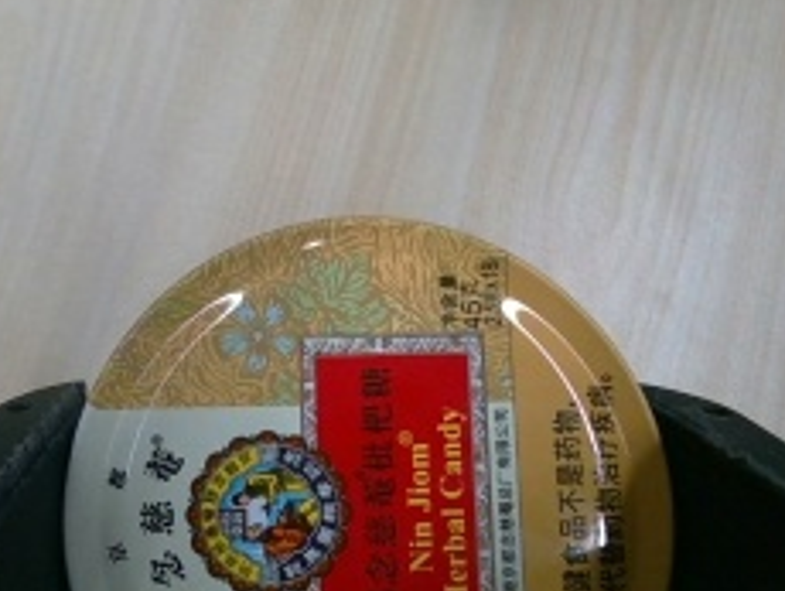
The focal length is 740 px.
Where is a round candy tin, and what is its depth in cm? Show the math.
Position in the image: (366, 510)
Edge pixels: (66, 503), (667, 503)
Span in pixels = 667 - 66 = 601 px
True span ~ 6.6 cm
Depth = focal length * true span / span in pixels = 740 * 6.6 / 601 = 8.1 cm
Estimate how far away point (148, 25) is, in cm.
19.8
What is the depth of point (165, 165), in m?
0.19
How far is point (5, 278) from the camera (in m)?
0.18
